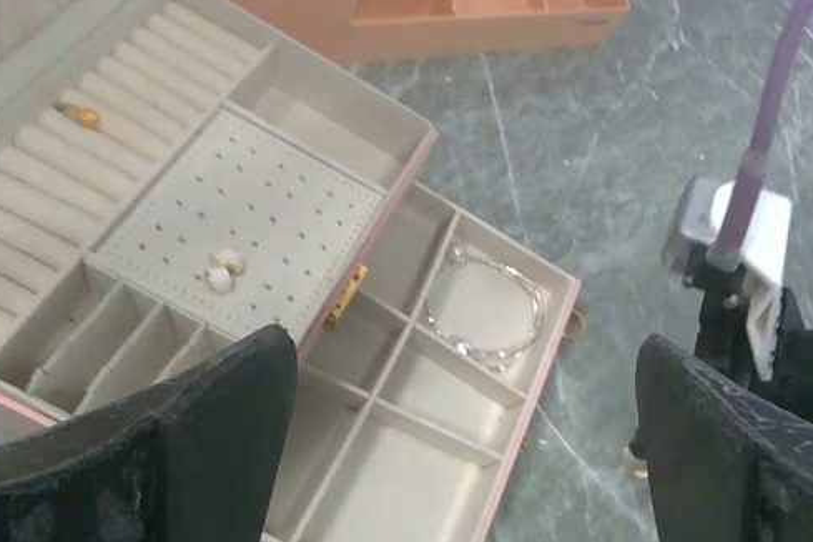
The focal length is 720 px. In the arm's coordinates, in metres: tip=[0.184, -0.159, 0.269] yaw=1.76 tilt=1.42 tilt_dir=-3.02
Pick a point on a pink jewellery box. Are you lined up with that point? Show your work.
Pink jewellery box: pixel (105, 178)
Where the gripper would land, going straight down: (294, 522)
Offset right in the image ≈ -0.114 m
Offset up in the image ≈ 0.139 m
Image right, in the arm's axes = (cos(yaw), sin(yaw)) = (cos(1.76), sin(1.76)) = (-0.188, 0.982)
Image up, in the arm's axes = (-sin(yaw), cos(yaw)) = (-0.982, -0.188)
Move = offset right · image right + offset up · image up = -0.114 · (-0.188, 0.982) + 0.139 · (-0.982, -0.188) = (-0.115, -0.138) m
Goal = tip + move = (0.184, -0.159) + (-0.115, -0.138) = (0.069, -0.297) m
Distance to move = √((-0.115)² + (-0.138)²) = 0.180 m
Lined up (within 0.02 m)? 0.180 ≥ 0.02, so no
